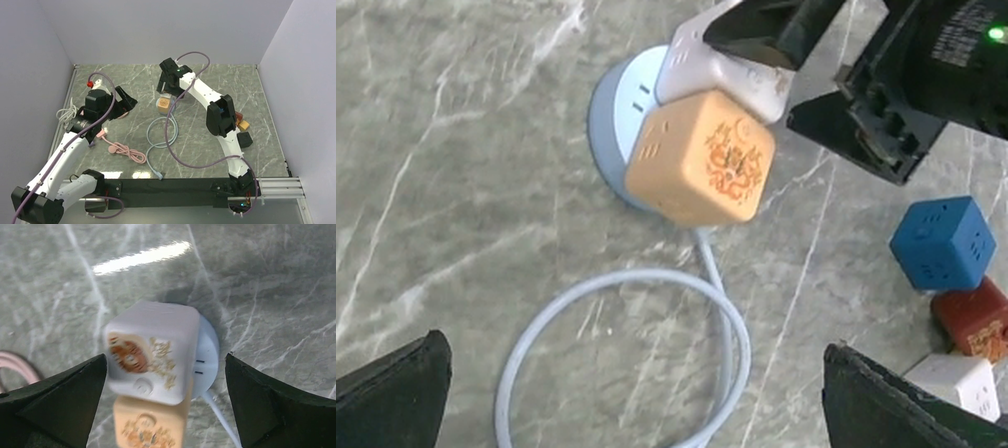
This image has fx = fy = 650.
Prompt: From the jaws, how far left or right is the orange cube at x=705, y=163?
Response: Roughly 2.6 cm right.

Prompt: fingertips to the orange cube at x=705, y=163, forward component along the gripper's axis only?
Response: Roughly 17.7 cm.

